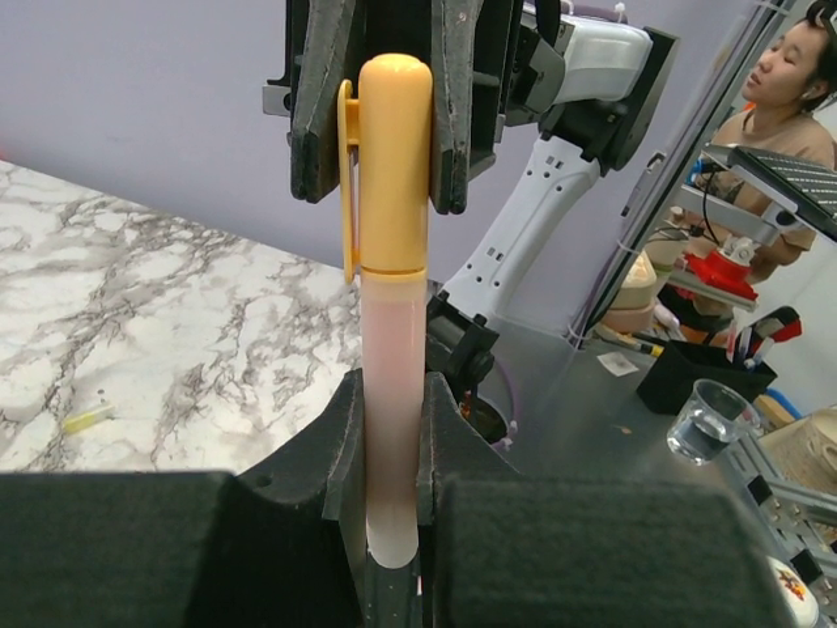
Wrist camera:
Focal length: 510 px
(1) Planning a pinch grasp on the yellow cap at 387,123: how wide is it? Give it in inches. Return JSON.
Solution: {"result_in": 0.7}
